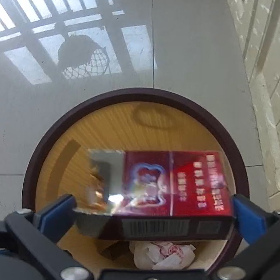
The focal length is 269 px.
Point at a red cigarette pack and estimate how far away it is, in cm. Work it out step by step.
Location: (170, 191)
Edges: (97, 195), (230, 196)
Size in the image = sqrt((230 - 97)^2 + (196 - 195)^2) = 133 px
Actual size: about 6.4 cm
Distance = focal length * actual size / size in the image = 269 * 6.4 / 133 = 12.9 cm
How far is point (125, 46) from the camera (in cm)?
68.5
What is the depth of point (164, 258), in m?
0.339
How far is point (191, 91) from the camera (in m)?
0.604
